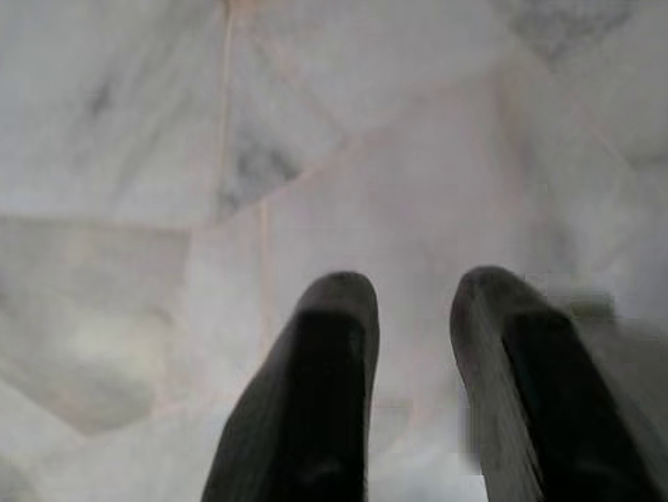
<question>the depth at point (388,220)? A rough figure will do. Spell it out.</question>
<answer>Sixty-six centimetres.</answer>
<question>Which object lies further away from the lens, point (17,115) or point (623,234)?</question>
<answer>Point (17,115).</answer>
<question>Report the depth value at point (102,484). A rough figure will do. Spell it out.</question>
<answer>Seventy-one centimetres.</answer>
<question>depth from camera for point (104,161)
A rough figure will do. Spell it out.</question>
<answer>Seventy-two centimetres.</answer>
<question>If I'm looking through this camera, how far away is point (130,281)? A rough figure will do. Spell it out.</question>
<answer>Seventy centimetres.</answer>
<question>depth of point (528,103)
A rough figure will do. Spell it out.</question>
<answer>Sixty-four centimetres.</answer>
